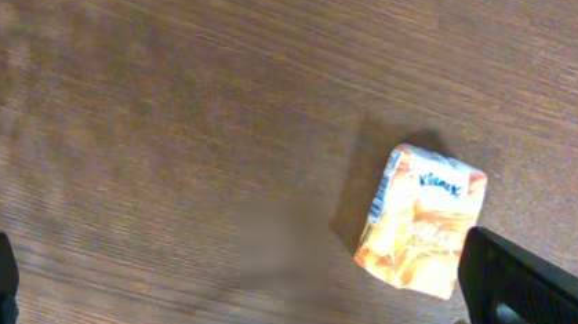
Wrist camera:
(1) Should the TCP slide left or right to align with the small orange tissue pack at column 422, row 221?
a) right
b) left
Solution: a)
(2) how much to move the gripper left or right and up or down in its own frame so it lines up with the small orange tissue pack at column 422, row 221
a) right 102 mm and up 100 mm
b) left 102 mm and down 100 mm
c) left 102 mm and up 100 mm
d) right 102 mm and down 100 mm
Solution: d)
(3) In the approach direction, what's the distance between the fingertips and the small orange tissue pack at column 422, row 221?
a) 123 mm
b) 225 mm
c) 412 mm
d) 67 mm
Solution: a)
